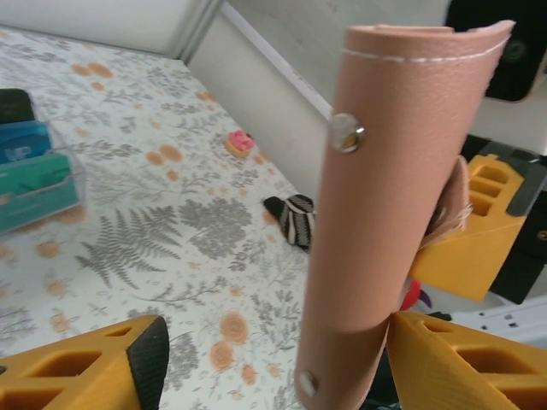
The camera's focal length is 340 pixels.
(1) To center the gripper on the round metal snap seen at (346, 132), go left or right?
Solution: Right.
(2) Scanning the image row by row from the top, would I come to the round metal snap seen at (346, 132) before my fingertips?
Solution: Yes.
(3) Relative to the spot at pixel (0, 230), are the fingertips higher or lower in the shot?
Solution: Lower.
